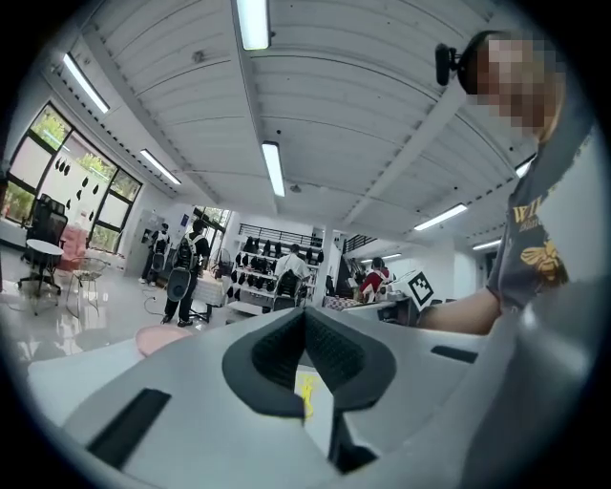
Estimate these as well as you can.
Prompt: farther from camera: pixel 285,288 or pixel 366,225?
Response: Pixel 366,225.

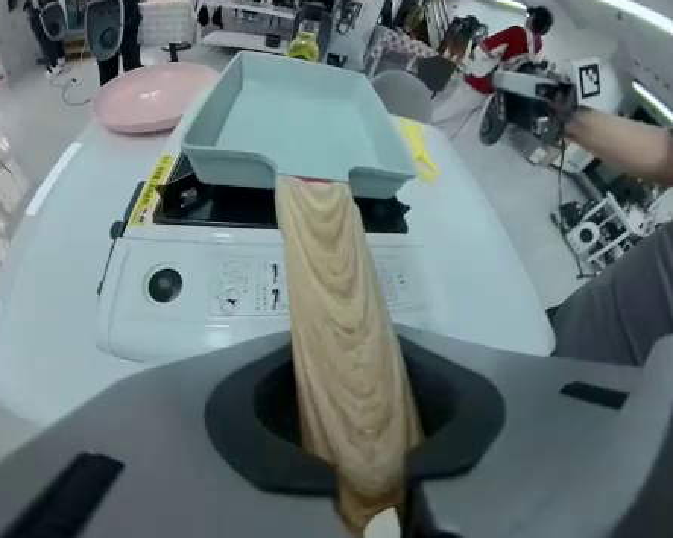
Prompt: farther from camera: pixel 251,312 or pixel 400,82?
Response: Pixel 400,82.

